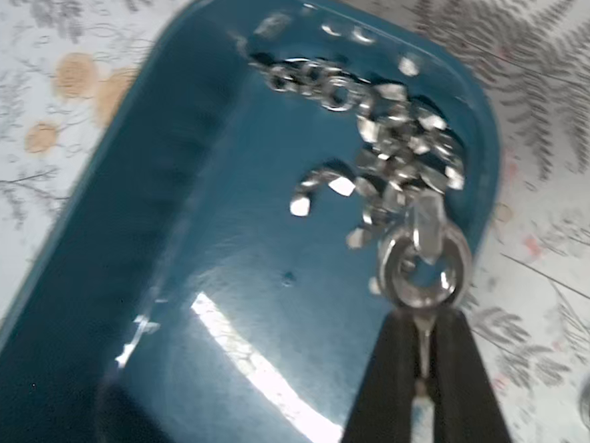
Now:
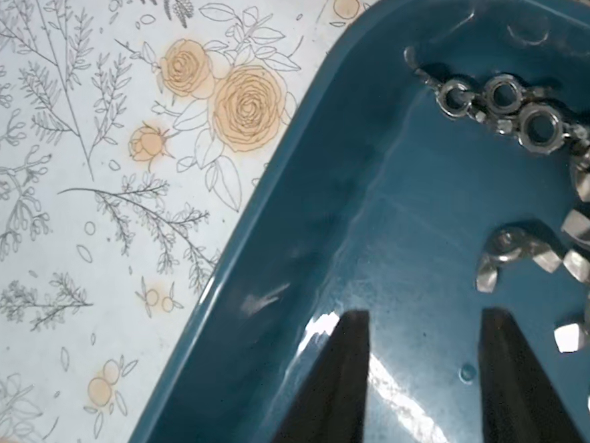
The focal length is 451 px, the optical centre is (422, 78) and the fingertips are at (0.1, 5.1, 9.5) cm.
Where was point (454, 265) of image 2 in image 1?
[278, 200]
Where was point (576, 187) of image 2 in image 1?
[361, 131]
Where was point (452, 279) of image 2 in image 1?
[276, 210]
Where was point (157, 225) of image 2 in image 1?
[47, 202]
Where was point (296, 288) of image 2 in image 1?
[153, 228]
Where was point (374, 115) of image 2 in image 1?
[212, 90]
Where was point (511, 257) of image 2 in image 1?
[311, 183]
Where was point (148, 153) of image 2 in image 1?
[41, 145]
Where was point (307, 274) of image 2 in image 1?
[163, 216]
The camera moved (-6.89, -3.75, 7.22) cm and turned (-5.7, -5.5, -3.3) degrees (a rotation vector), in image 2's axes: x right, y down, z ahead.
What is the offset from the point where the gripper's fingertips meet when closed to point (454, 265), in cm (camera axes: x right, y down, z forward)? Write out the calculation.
Match in image 1: (278, 200)
Lens distortion: small
Without the rotation = (278, 200) rotated by (5.7, 5.5, 3.3) degrees = (322, 144)
Shift in x = 322 − 454 = -132 px
Pixels from centre = 322 − 422 = -100 px
Depth = (focal length × move right − pixels from centre × move ahead) / shift = (451 × (-6.89) − (-100) × 7.22) / (-132) = (-3107.39 − (-722)) / (-132) = -2385.39 / (-132) = 18.1 cm
Right of the camera ≈ 1.3 cm
Down from the camera ≈ 7.0 cm
From the fingertips = (right, down, depth) − fingertips = (1.3, 7.0, 18.1) − (0.1, 5.1, 9.5) = (1.2, 1.9, 8.6) cm
Between the fingers? no
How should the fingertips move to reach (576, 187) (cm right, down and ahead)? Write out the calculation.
Match in image 1: (361, 131)
Lens distortion: small
Without the rotation = (361, 131) rotated by (5.7, 5.5, 3.3) degrees = (403, 83)
Shift in x = 403 − 576 = -173 px
Pixels from centre = 403 − 422 = -19 px
Depth = (focal length × move right − pixels from centre × move ahead) / shift = (451 × (-6.89) − (-19) × 7.22) / (-173) = (-3107.39 − (-137.18)) / (-173) = -2970.21 / (-173) = 17.2 cm
Right of the camera ≈ 5.9 cm
Down from the camera ≈ 3.9 cm
From the fingertips = (right, down, depth) − fingertips = (5.9, 3.9, 17.2) − (0.1, 5.1, 9.5) = (5.8, -1.2, 7.7) cm
Between the fingers? no
